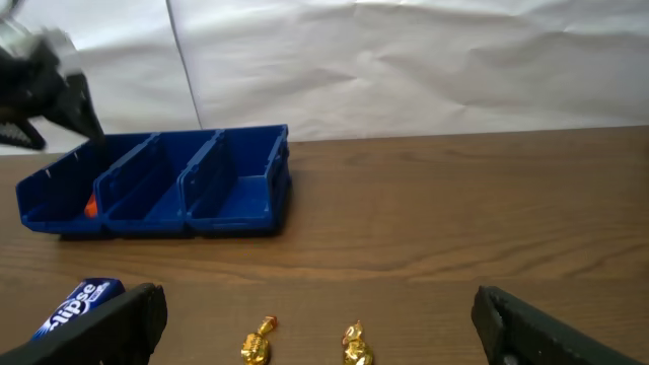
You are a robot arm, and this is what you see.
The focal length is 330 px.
From the blue tray at x=193, y=181, the jaws are off to the right as seen in the photo.
Best lateral move for the gripper to clear the blue packet at x=97, y=289: right.
Vertical direction in the photo, the blue tray at x=193, y=181 to the blue packet at x=97, y=289: down.
